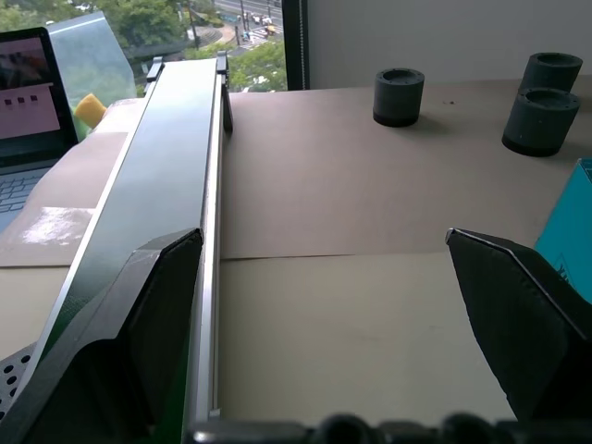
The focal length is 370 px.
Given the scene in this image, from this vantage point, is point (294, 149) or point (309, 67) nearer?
point (294, 149)

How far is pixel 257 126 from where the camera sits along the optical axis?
0.500 metres

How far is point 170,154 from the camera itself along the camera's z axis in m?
0.317

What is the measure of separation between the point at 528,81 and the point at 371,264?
36.2 cm

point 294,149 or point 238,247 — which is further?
point 294,149

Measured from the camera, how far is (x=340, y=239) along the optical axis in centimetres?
32.7

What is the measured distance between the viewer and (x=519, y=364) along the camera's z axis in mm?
72

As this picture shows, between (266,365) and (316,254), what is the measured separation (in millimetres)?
109

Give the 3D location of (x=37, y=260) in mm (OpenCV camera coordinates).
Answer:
(-233, 34, 325)

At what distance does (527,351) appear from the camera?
70 mm

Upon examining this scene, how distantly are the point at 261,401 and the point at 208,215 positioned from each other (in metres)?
0.127

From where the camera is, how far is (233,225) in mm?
345

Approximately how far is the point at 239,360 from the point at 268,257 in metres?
0.098

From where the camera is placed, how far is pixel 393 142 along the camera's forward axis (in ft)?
1.498

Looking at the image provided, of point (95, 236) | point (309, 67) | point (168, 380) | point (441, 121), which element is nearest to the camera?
point (168, 380)

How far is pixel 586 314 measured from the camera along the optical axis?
0.063 meters

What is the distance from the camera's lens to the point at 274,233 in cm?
33.5

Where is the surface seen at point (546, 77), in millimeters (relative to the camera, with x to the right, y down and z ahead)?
(309, -180, 446)

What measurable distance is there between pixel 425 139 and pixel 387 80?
0.292 ft

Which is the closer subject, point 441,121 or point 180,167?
point 180,167

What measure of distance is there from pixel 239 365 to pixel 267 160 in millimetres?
261

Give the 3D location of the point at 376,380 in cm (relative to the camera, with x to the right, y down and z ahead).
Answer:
(4.9, 9.6, 22.1)

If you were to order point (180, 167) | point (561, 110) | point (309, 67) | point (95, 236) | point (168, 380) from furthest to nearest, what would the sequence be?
point (309, 67)
point (561, 110)
point (180, 167)
point (95, 236)
point (168, 380)
